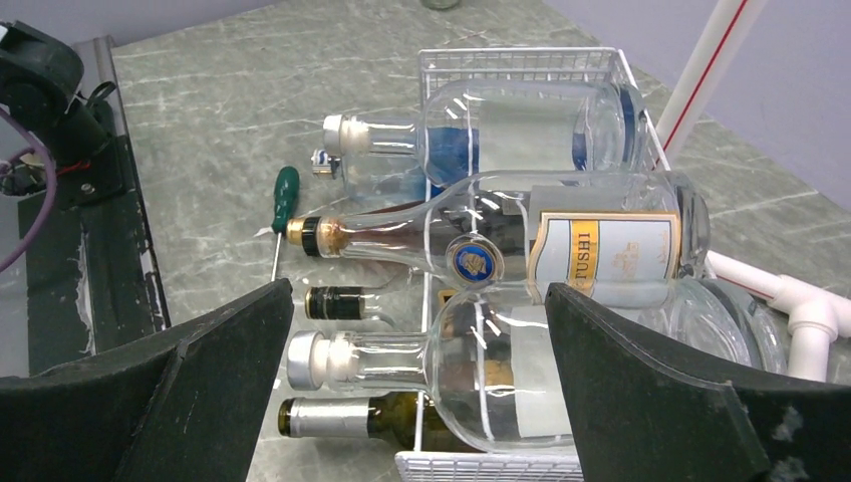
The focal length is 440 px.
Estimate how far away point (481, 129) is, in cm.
32.7
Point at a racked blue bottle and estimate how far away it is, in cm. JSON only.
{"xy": [489, 123], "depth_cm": 32.7}
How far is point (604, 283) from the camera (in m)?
0.246
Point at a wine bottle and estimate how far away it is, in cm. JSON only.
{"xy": [542, 226], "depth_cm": 25.5}
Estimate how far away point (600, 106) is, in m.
0.323
